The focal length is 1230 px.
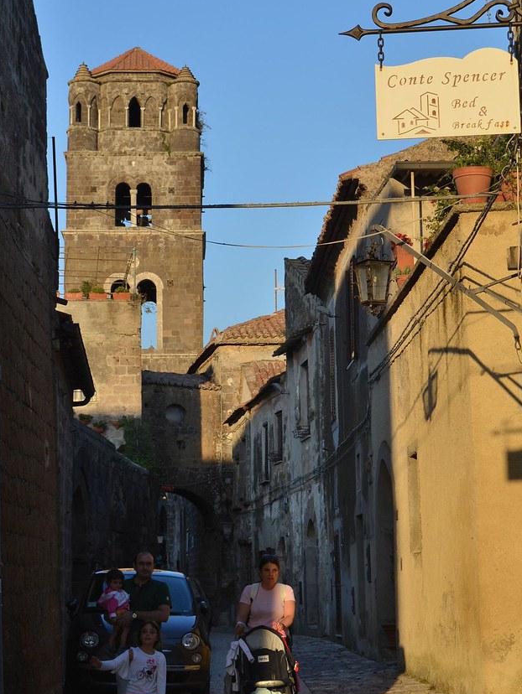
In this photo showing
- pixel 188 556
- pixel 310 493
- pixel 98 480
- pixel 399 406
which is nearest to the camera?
pixel 399 406

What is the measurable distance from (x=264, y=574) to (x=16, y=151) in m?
4.25

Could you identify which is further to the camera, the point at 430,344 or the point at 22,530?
the point at 430,344

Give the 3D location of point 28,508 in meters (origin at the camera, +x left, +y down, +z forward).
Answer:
(1.93, 1.34, 10.18)

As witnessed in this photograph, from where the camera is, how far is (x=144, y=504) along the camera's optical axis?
93.2 feet

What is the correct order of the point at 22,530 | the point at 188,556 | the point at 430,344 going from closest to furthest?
the point at 22,530 < the point at 430,344 < the point at 188,556

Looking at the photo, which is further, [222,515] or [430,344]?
[222,515]

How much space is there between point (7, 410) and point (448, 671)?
568 centimetres

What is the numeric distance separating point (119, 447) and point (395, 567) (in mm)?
20325

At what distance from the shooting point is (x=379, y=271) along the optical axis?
1377 cm

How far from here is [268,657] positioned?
8.80m

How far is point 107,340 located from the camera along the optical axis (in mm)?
35804

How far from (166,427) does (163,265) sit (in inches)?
567

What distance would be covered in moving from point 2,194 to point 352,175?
11.3 m

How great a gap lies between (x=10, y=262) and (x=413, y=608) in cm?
736

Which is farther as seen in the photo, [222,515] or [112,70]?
[112,70]

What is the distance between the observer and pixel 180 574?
15204 millimetres

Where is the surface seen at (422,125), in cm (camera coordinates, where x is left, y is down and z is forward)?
(-90, -124, 689)

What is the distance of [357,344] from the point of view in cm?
2020

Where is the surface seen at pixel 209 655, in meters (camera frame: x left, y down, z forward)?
(0.57, 3.39, 13.53)

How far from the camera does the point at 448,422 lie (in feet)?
40.9

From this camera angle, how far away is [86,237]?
54466 millimetres

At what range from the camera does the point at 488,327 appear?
11.6 metres
